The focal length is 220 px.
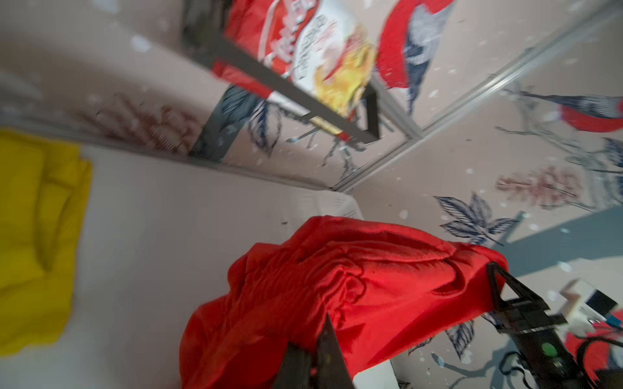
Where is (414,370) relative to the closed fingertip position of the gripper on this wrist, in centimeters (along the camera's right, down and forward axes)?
(36.6, 54.4, 67.3)

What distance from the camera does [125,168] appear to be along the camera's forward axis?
44.6cm

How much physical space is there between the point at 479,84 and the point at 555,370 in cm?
71.2

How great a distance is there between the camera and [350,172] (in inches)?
38.35

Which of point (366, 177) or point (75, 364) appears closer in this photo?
point (75, 364)

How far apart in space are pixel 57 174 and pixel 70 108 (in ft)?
0.417

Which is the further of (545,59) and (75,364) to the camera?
(545,59)

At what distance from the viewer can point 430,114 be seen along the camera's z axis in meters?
0.764

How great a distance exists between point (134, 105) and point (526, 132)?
996 mm

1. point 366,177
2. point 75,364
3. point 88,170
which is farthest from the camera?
point 366,177

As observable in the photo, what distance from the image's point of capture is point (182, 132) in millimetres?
520

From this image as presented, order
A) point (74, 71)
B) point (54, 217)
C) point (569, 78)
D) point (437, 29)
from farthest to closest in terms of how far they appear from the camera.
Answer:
point (569, 78) > point (437, 29) > point (74, 71) > point (54, 217)

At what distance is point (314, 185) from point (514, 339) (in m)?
0.726

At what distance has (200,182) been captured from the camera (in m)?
0.554

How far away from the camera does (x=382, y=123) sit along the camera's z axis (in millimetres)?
733

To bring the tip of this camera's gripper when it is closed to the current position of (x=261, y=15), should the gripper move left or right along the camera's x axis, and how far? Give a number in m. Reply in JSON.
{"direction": "left", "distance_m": 0.059}

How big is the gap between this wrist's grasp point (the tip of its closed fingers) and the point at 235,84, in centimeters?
28.0

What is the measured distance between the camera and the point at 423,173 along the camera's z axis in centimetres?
81.6

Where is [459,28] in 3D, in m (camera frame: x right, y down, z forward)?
(0.355, -0.358, 0.518)

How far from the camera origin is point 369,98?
526 millimetres

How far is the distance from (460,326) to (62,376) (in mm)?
907

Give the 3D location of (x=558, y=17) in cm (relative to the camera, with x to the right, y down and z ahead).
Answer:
(64.2, -41.8, 56.4)

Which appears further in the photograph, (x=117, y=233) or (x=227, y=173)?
(x=227, y=173)

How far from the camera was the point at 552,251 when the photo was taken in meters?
0.572

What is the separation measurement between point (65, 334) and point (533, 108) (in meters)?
1.108

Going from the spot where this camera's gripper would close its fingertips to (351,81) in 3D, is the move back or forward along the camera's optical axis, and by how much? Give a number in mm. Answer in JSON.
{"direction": "forward", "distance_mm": 299}

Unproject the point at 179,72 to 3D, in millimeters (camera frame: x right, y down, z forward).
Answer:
(-246, -206, 411)
